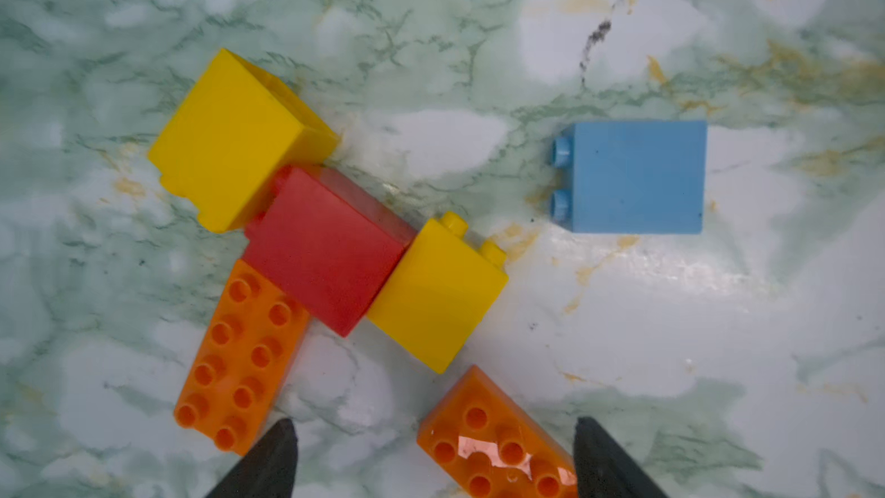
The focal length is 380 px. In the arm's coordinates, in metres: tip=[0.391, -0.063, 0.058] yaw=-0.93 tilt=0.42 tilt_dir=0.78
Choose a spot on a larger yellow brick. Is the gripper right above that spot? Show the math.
Larger yellow brick: at (445, 283)
Going straight down, the gripper lands at: (433, 380)
Offset right in the picture ≈ 0.004 m
Offset up in the picture ≈ 0.031 m
Picture right, in the arm's axes = (cos(yaw), sin(yaw)) = (cos(-0.93), sin(-0.93)) = (0.598, -0.802)
Picture up, in the arm's axes = (-sin(yaw), cos(yaw)) = (0.802, 0.598)
Move = offset right × picture right + offset up × picture up = 0.004 × (0.598, -0.802) + 0.031 × (0.802, 0.598) = (0.027, 0.015) m
New position = tip + move = (0.391, -0.063) + (0.027, 0.015) = (0.418, -0.048) m
Distance to move = √(0.027² + 0.015²) = 0.031 m
Lined up (within 0.02 m)? 0.031 ≥ 0.02, so no
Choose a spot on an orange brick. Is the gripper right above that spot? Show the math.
Orange brick: at (479, 435)
Going straight down, the gripper lands at: (433, 380)
Offset right in the picture ≈ 0.016 m
Offset up in the picture ≈ -0.021 m
Picture right, in the arm's axes = (cos(yaw), sin(yaw)) = (cos(-0.93), sin(-0.93)) = (0.598, -0.802)
Picture up, in the arm's axes = (-sin(yaw), cos(yaw)) = (0.802, 0.598)
Move = offset right × picture right + offset up × picture up = 0.016 × (0.598, -0.802) + (-0.021) × (0.802, 0.598) = (-0.007, -0.025) m
New position = tip + move = (0.391, -0.063) + (-0.007, -0.025) = (0.384, -0.088) m
Distance to move = √((-0.007)² + (-0.025)²) = 0.026 m
Lined up (within 0.02 m)? 0.026 ≥ 0.02, so no
